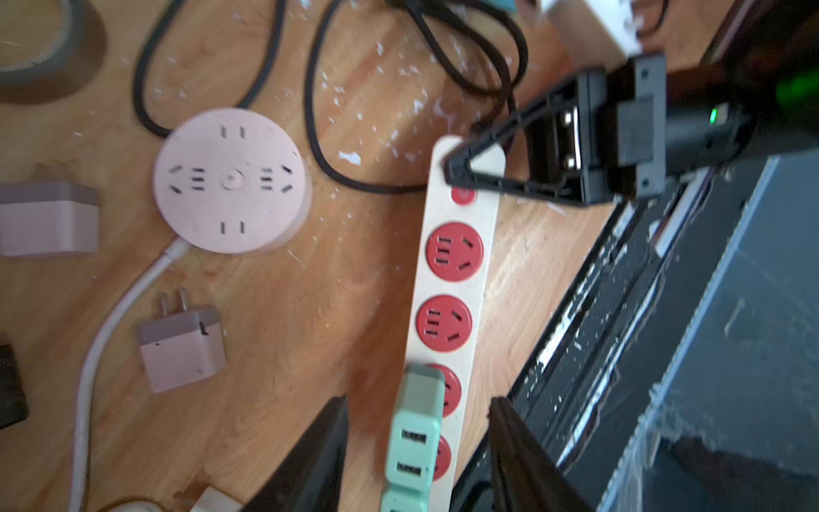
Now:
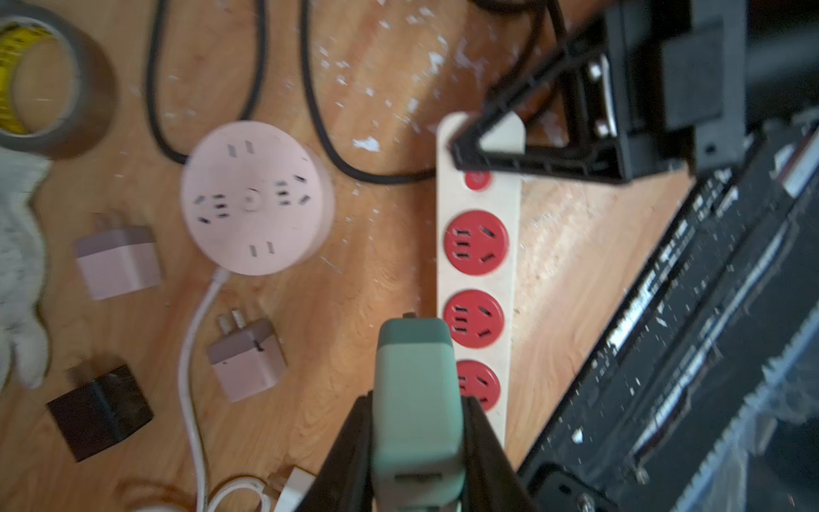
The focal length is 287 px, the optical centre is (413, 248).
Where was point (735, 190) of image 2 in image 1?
[625, 246]
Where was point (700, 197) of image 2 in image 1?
[603, 248]
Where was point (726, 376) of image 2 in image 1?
[624, 397]
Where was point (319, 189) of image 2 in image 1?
[303, 182]
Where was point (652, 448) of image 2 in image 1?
[571, 463]
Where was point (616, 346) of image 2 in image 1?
[543, 364]
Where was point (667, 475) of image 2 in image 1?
[583, 491]
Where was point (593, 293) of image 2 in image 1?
[526, 315]
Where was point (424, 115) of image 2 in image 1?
[403, 144]
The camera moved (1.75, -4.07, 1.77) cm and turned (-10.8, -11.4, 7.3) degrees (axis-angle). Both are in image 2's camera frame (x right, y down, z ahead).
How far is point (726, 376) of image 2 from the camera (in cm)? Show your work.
Match in image 1: (624, 397)
Lens distortion: small, but non-square pixels can throw off triangulation
Estimated depth ≈ 22.6 cm
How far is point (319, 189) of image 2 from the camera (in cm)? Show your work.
Match in image 1: (303, 182)
Lens distortion: small
Without the rotation = (303, 182) rotated by (10.8, 11.4, -7.3) degrees = (350, 139)
Disparity in y = 139 − 189 = -50 px
Pixels from centre = 139 − 248 = -109 px
Depth = (focal length × move down − pixels from centre × move ahead) ÷ disparity = (287 × (-4.07) − (-109) × 1.77) ÷ (-50) = (-1168.09 − (-192.93)) ÷ (-50) = -975.16 ÷ (-50) = 19.5 cm
